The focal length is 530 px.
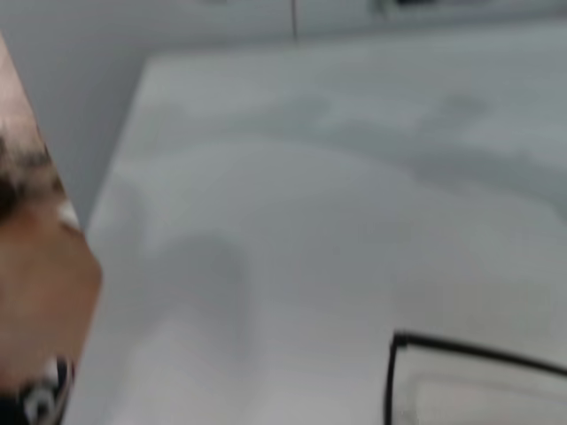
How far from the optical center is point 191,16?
0.70 meters

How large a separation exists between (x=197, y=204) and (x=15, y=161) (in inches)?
58.71

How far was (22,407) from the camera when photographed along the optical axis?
3.546 ft

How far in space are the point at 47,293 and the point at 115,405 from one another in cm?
114.3

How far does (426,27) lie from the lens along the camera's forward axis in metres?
0.74

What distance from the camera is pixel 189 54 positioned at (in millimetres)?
703

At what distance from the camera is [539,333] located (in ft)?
1.13

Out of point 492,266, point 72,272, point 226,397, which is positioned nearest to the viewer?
point 226,397

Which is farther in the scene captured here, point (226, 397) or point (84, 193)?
point (84, 193)

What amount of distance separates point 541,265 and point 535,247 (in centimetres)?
1.8

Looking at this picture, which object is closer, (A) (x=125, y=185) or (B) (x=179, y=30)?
(A) (x=125, y=185)

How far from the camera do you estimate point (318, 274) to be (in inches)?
15.31

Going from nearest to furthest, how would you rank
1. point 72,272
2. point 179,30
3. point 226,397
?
1. point 226,397
2. point 179,30
3. point 72,272

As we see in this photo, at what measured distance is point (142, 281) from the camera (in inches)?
15.34

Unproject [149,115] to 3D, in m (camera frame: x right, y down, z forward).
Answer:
(-0.152, -0.107, 0.582)

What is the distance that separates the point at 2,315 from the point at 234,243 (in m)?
1.11

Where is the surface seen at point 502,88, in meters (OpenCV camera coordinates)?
(0.233, -0.138, 0.593)

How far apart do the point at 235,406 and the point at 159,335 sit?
2.94 inches

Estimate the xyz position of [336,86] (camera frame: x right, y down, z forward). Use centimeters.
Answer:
(5.4, -14.8, 62.0)

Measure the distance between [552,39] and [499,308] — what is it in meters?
0.47

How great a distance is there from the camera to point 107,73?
0.74 metres

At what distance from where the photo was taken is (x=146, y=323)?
1.181 feet

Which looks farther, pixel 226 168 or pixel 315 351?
pixel 226 168
